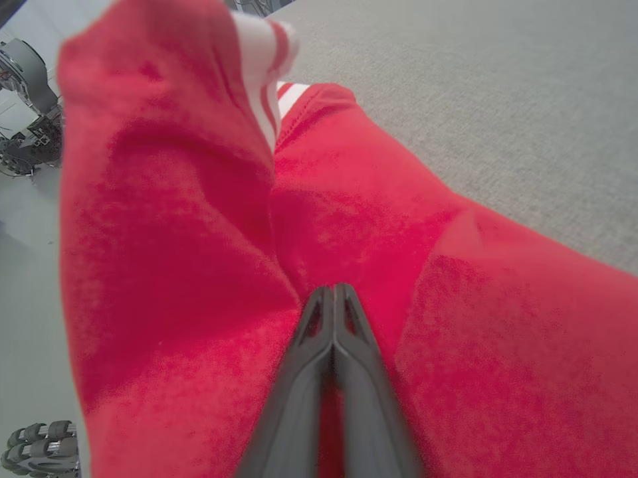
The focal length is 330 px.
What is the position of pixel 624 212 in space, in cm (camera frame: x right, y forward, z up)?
(9.8, 10.0, 0.9)

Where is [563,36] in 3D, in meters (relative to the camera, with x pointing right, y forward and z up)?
(0.136, 0.182, 0.113)

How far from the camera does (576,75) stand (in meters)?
0.153

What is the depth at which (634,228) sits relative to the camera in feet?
0.314

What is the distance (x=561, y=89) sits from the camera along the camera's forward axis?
151 mm

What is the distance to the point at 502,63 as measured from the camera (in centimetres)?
18.5

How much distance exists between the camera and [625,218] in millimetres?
99

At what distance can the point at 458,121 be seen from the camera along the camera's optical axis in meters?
0.163

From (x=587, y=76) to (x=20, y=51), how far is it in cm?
142.8

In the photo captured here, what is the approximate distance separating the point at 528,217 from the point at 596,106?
68mm

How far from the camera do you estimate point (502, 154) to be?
0.137m

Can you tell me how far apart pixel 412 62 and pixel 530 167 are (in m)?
0.135

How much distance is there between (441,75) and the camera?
7.85 inches

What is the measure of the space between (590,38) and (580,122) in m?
0.080

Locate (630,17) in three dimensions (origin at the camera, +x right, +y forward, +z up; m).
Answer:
(0.169, 0.172, 0.121)

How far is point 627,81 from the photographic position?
0.138 metres
